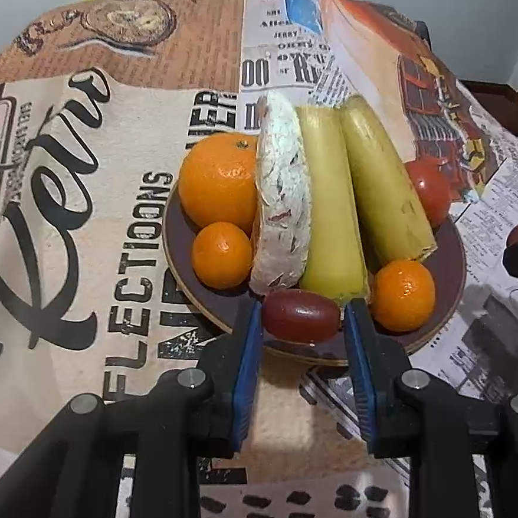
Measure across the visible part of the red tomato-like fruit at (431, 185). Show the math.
Physical size ≈ 4.4 cm
Opposite edges: (419, 158), (446, 218)
Apparent size = √((446 - 419)² + (218 - 158)²) = 66 px
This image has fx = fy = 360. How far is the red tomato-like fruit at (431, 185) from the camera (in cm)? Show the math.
Depth = focal length · physical size / apparent size = 360 · 4.4 / 66 = 24.0 cm
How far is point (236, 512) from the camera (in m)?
0.12
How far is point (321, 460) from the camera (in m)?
0.14
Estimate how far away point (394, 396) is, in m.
0.07
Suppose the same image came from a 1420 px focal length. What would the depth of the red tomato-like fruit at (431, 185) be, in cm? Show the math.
Depth = focal length · physical size / apparent size = 1420 · 4.4 / 66 = 94.7 cm
